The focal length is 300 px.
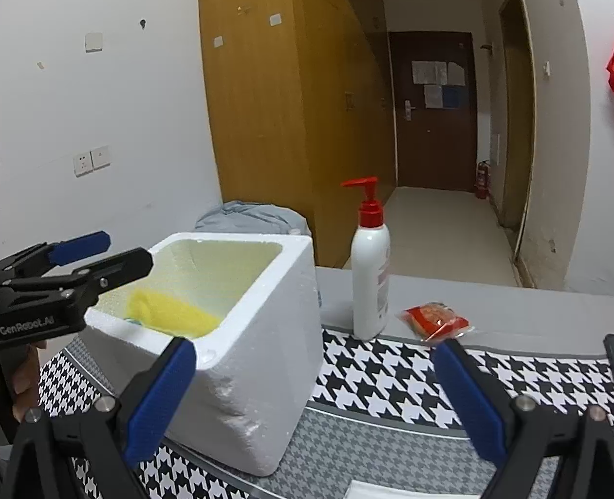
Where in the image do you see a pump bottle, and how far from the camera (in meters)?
(369, 279), 0.328 meters

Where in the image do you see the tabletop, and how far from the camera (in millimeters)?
[533,308], 354 millimeters

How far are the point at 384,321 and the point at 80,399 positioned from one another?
441 mm

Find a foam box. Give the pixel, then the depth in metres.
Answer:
(235, 342), 0.159 metres

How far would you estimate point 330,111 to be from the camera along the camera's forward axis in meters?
1.59

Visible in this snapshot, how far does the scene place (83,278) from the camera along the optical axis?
125mm

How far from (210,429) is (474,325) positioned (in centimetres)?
34.8

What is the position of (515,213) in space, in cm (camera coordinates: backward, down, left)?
(-220.5, -33.7, -188.3)

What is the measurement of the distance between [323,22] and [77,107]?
1.34 metres

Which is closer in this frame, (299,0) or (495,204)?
(299,0)

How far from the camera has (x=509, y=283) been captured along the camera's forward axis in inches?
63.87

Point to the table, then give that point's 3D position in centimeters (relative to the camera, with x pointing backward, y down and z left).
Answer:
(411, 430), at (-24.0, 17.6, -10.1)

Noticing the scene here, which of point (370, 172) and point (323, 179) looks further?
point (370, 172)

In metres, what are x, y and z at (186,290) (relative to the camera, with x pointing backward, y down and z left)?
(-0.331, 0.048, 0.142)

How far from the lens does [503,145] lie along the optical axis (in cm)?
226.6

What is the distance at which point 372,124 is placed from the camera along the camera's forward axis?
2.48m

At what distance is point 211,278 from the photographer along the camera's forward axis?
32.4cm

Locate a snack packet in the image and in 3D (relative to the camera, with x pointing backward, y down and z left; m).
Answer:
(435, 321), at (-0.345, 0.091, -0.161)

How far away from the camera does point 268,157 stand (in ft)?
4.86

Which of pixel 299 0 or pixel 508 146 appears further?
pixel 508 146

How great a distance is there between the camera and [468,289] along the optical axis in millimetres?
427

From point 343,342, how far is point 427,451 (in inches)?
7.10
